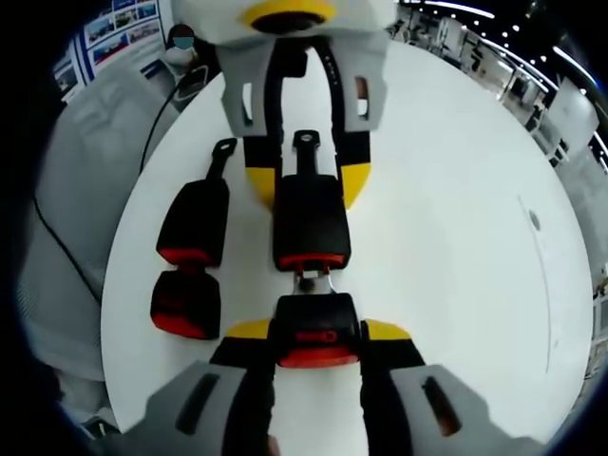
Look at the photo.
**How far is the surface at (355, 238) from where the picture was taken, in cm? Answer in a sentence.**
The z-distance from the camera to the surface at (355, 238) is 15.6 cm.

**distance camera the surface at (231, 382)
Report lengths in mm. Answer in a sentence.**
Along the camera's viewing axis, the surface at (231, 382) is 49 mm out.

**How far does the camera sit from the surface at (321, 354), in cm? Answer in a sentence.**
From the viewpoint of this photo, the surface at (321, 354) is 9.5 cm away.

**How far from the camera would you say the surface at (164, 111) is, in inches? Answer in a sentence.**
The range from the camera to the surface at (164, 111) is 9.3 in.

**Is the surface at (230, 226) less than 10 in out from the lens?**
Yes

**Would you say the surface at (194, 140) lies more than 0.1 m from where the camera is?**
Yes

